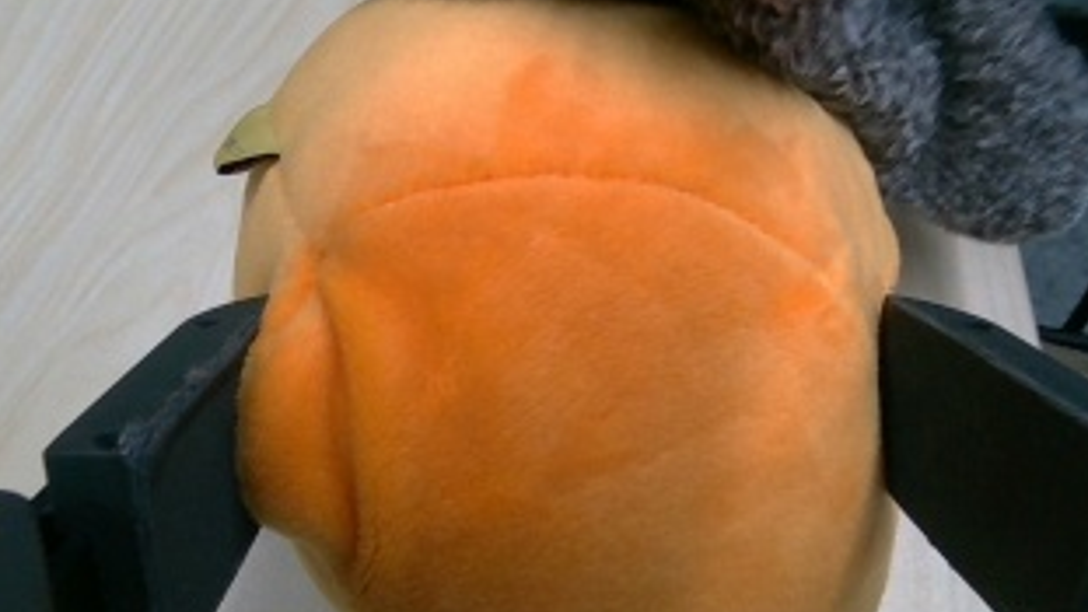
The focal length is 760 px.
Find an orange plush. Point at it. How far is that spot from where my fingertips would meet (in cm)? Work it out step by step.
Where the fingertips would meet: at (575, 337), depth ≈ 11.4 cm
Orange plush: at (568, 246), depth ≈ 7.5 cm
Forward = object depth - fingertip depth = 7.5 - 11.4 = -3.9 cm
Right of the fingertips ≈ -0.4 cm
Down from the fingertips ≈ -1.1 cm
Straight-line distance = √(forward² + right² + down²) = √((-3.9)² + (-0.4)² + (-1.1)²) = 4.1 cm
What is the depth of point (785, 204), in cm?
8.0
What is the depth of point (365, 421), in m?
0.076
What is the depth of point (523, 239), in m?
0.076
